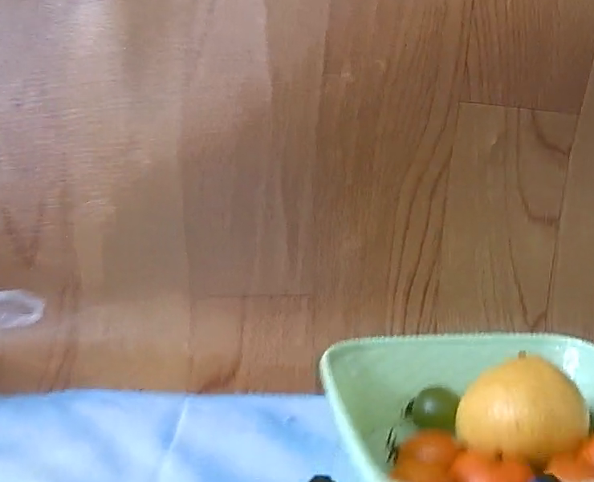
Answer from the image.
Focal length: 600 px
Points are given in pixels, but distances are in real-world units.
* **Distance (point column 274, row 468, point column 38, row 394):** 18.9 centimeters
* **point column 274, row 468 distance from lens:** 28.7 centimeters
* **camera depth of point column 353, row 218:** 40.2 centimeters
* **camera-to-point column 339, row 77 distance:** 36.8 centimeters
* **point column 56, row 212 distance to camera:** 40.1 centimeters
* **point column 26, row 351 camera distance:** 39.1 centimeters
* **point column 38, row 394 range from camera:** 37.4 centimeters
